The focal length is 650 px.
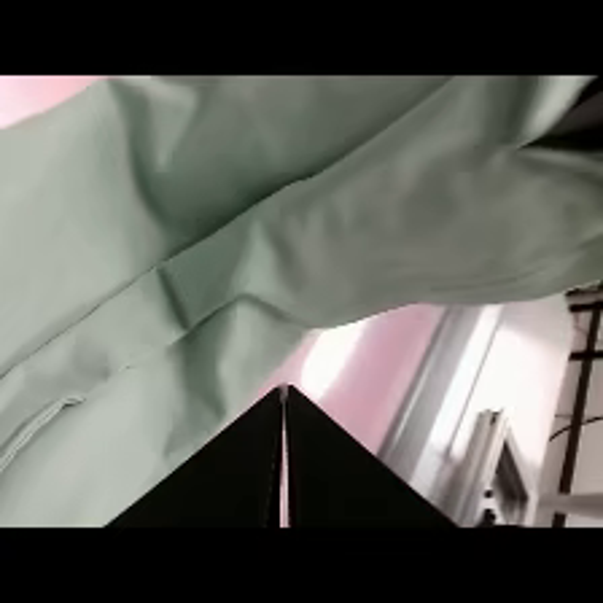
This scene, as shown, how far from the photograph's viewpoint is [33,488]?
0.921 feet

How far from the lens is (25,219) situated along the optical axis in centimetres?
28.0

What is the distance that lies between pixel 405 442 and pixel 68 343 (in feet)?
1.15

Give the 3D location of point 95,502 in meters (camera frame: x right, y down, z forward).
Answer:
(-0.087, 0.090, 0.305)

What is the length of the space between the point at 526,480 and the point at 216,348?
530 mm

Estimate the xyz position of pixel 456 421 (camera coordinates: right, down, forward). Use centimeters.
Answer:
(17.4, 10.9, 64.2)

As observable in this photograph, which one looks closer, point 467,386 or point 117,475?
point 117,475

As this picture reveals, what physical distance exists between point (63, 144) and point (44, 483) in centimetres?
15.3

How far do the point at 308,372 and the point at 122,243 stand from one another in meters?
0.18

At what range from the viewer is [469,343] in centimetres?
67.1

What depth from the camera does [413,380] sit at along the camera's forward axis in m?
0.57

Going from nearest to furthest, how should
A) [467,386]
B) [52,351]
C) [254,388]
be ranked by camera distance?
[52,351]
[254,388]
[467,386]

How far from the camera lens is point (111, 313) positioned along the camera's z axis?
313 mm

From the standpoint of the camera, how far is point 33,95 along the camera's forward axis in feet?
0.94

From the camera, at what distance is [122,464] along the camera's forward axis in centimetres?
31.8

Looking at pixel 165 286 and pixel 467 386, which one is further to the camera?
pixel 467 386

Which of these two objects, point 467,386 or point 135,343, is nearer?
point 135,343

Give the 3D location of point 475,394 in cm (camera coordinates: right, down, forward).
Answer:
(20.5, 8.7, 68.2)

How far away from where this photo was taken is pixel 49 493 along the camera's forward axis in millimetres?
286

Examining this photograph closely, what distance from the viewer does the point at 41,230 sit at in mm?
286

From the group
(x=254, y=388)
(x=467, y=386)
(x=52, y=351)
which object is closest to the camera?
(x=52, y=351)

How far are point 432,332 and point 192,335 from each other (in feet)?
1.02

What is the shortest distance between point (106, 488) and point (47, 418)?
49 millimetres
